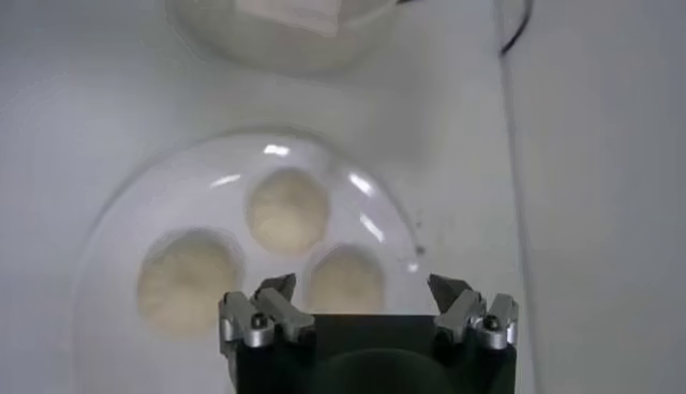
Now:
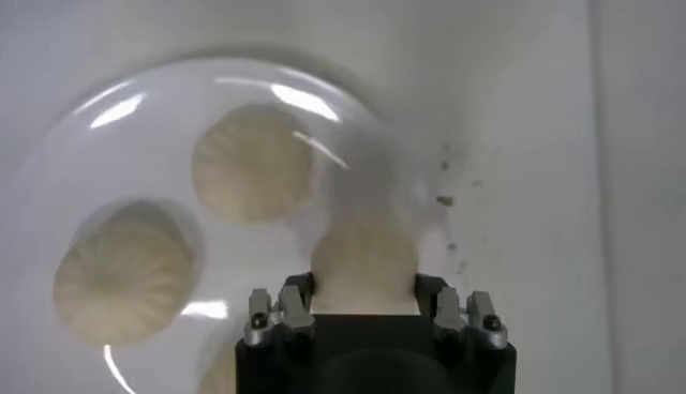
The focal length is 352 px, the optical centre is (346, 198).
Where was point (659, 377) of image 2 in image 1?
out of view
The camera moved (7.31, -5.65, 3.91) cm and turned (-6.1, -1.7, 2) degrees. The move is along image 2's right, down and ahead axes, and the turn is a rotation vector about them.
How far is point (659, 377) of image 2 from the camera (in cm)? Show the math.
Match in image 1: out of view, so can't triangulate
Estimated depth: about 26.1 cm
